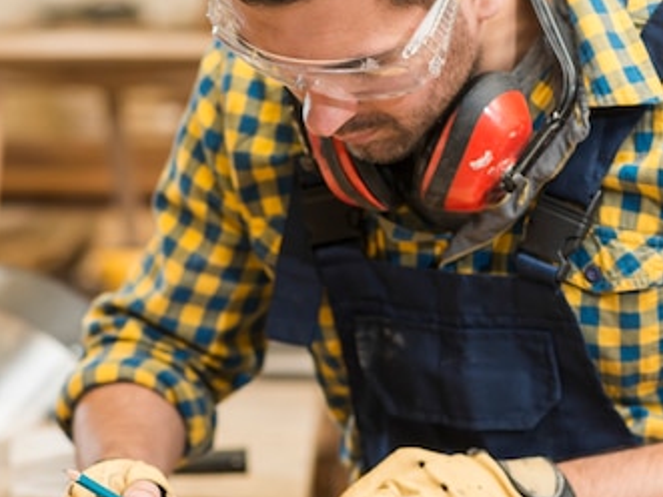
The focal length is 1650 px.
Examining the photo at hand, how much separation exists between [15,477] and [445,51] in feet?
3.64

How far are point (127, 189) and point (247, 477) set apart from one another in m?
2.22

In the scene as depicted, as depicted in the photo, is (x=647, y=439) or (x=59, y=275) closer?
(x=647, y=439)

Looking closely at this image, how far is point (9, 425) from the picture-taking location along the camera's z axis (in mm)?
3003

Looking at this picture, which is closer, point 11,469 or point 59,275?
point 11,469

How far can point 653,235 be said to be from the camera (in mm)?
2060

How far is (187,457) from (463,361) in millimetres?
495

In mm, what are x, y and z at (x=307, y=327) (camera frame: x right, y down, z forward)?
(-32, 106, 2222)

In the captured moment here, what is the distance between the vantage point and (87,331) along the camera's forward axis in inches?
97.6

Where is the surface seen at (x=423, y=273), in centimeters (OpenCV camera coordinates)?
(12, 3, 212)

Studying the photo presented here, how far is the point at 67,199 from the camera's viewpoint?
5.97 metres

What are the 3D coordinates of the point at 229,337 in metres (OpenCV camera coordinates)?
(-0.15, 0.13, 2.44)

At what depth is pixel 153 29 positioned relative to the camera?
4.85m

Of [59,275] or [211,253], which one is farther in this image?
[59,275]

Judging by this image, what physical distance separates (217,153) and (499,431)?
56cm

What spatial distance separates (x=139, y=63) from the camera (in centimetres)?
419

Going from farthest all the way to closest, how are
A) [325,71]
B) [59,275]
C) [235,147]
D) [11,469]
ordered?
1. [59,275]
2. [11,469]
3. [235,147]
4. [325,71]

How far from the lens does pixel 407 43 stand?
1884mm

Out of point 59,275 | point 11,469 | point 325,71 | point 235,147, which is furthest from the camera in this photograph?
point 59,275

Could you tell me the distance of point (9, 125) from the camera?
6438mm

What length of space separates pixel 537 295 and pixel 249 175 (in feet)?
1.49

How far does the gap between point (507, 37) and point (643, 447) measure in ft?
1.77

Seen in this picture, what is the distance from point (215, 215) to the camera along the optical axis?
238cm
